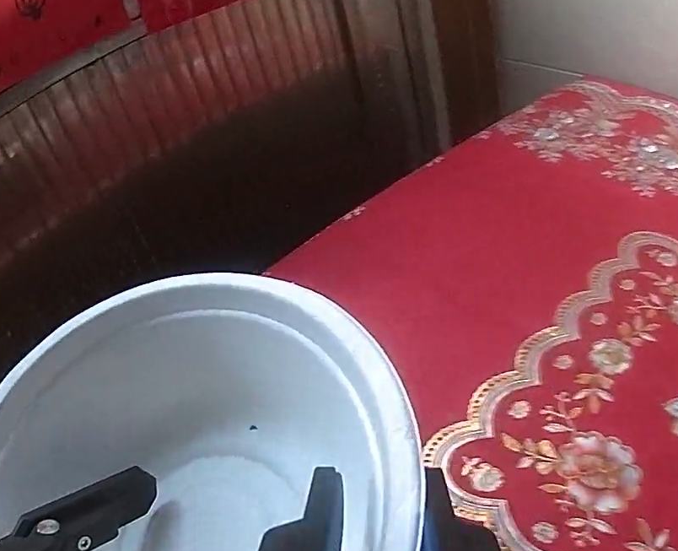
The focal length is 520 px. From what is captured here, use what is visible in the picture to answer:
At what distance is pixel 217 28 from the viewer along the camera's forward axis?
0.529 m

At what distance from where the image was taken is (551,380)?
282 mm

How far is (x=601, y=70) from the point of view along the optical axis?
2.010 ft

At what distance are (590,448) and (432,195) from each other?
27.5cm

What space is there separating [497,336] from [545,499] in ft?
0.382

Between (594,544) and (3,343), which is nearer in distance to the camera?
(594,544)

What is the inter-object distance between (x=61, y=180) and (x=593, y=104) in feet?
1.978

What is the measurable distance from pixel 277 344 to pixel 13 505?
0.363ft

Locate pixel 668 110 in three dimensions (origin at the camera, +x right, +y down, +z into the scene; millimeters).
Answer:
(386, -214, 511)

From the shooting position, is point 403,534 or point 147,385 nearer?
point 403,534

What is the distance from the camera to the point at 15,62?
39.4cm

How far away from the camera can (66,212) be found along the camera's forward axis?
1.639 feet

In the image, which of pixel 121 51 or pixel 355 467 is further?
pixel 121 51

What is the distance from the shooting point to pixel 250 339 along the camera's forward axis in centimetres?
16.8

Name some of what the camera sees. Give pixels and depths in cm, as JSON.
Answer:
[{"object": "counter", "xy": [633, 301], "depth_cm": 31.0}]

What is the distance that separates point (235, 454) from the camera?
0.571 feet

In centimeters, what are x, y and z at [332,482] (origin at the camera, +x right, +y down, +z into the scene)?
(-0.2, 4.6, 10.9)

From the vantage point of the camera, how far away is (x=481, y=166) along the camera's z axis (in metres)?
0.478
